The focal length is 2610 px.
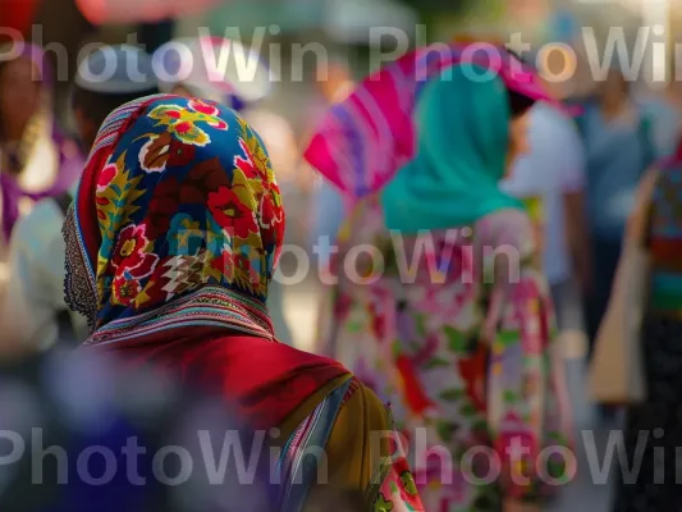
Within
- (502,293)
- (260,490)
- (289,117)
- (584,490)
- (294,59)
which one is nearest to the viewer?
(260,490)

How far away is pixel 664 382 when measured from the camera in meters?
8.38

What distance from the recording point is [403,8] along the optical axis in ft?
70.1

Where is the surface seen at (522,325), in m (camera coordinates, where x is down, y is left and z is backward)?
(0.18, -0.46, -6.67)

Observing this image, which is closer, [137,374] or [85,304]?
[137,374]

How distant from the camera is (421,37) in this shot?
20.6m

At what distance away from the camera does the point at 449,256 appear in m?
6.79

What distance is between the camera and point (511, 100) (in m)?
7.31

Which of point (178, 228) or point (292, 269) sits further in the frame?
point (292, 269)

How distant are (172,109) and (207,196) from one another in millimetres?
184

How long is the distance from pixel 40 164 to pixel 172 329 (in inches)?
218

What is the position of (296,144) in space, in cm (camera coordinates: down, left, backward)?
(-61, 24, -1423)

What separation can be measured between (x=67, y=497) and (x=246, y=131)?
0.99m

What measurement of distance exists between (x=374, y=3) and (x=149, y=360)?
16.6 meters

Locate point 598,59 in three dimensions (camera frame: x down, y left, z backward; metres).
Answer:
(-1.03, -1.35, -13.70)

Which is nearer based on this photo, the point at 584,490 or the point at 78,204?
the point at 78,204

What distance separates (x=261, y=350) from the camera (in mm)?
3819

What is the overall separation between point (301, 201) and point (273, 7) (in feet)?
26.6

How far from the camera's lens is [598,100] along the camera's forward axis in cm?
1305

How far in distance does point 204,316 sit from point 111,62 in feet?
12.1

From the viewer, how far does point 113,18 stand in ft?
52.3

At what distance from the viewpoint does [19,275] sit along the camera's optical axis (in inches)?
269

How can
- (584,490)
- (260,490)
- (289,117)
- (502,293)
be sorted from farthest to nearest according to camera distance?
(289,117), (584,490), (502,293), (260,490)
